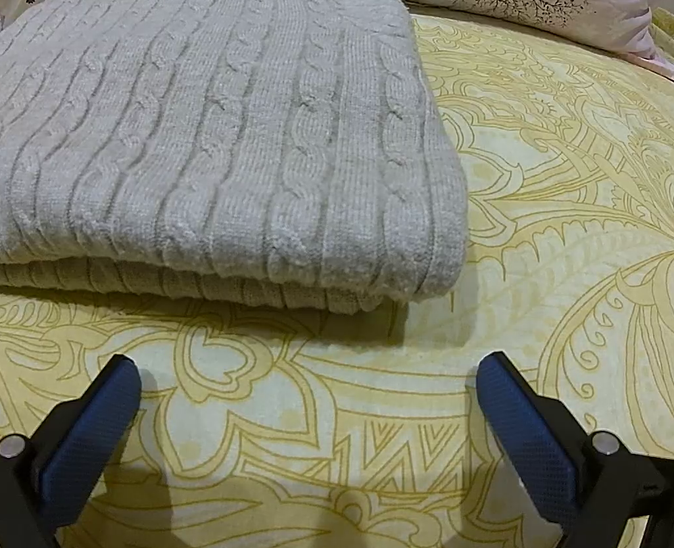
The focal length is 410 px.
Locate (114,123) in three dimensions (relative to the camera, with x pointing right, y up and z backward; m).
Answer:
(-0.068, 0.046, -0.104)

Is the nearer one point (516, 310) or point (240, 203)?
point (240, 203)

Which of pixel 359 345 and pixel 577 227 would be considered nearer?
pixel 359 345

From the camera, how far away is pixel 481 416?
107 millimetres

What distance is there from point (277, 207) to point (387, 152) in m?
0.035

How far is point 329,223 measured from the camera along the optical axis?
93 mm

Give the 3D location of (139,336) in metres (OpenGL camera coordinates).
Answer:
(-0.060, -0.020, -0.112)

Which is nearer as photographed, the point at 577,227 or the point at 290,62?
the point at 290,62

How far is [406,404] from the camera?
0.108 meters

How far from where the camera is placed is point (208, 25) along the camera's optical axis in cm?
13.5

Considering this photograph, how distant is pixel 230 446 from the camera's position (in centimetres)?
9.8

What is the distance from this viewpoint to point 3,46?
0.439 feet

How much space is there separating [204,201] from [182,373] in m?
0.050

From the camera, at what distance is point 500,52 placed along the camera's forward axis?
0.234 metres

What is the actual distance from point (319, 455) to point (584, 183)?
16.2 cm

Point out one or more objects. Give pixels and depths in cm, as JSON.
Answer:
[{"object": "sweater", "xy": [194, 149], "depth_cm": 10.2}, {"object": "bedsheet", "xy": [609, 280], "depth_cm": 13.2}]

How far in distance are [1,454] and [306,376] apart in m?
0.081

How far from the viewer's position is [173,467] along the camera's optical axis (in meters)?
0.093
